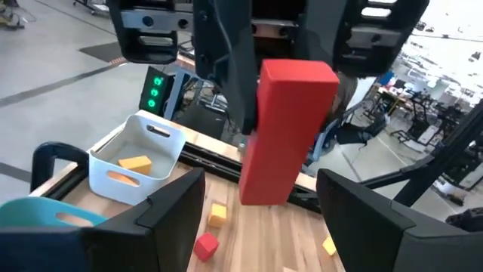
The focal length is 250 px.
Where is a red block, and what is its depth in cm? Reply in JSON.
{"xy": [207, 244], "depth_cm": 40.4}
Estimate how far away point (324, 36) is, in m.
0.14
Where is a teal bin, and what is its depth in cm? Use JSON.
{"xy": [27, 211], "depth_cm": 29.8}
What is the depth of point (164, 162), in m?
0.57
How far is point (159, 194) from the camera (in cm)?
7.7
